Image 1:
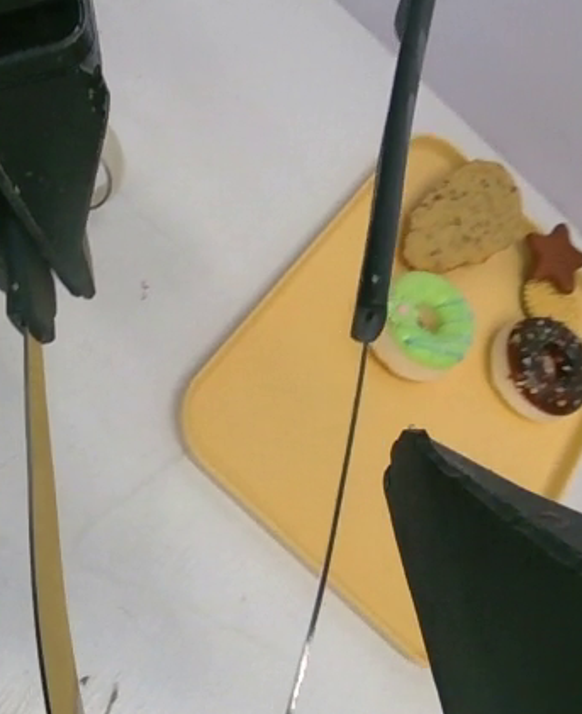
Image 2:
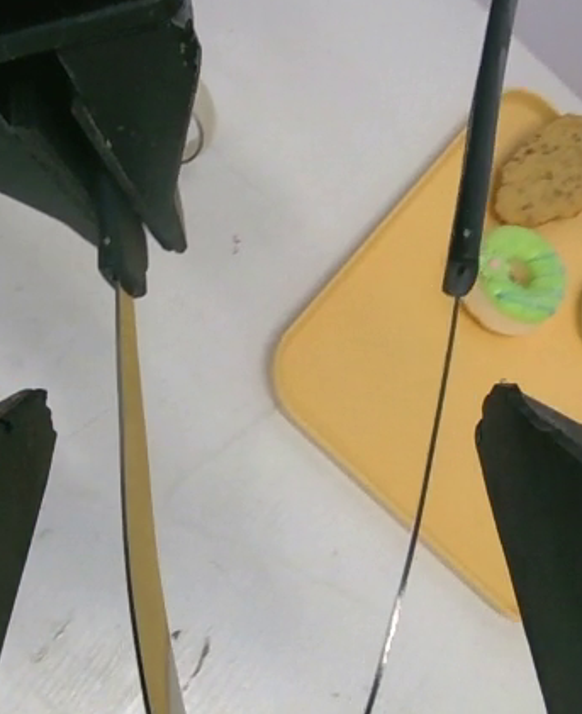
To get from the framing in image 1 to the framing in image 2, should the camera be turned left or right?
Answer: left
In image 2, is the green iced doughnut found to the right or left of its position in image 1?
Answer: right
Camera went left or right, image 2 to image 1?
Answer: right
